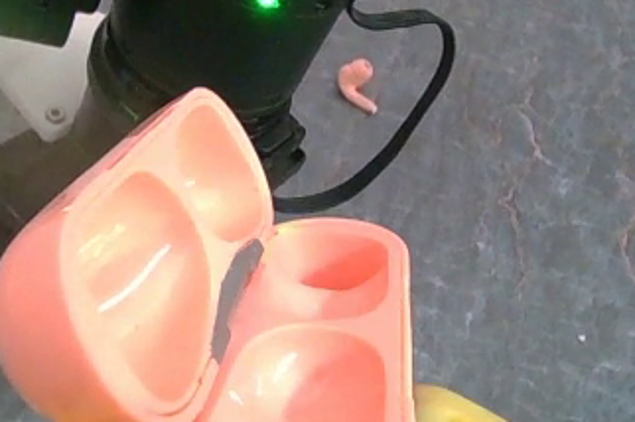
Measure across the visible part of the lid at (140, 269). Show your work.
Physical size ≈ 2.1 cm
Edge pixels: (69, 189), (212, 350)
Apparent size = sqrt((212 - 69)^2 + (350 - 189)^2) = 215 px
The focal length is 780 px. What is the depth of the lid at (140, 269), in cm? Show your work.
Depth = focal length * physical size / apparent size = 780 * 2.1 / 215 = 7.6 cm
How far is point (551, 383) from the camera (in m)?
0.349
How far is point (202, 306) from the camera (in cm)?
7.7
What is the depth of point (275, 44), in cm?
18.8
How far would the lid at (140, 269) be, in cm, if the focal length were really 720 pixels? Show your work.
Depth = focal length * physical size / apparent size = 720 * 2.1 / 215 = 7.0 cm
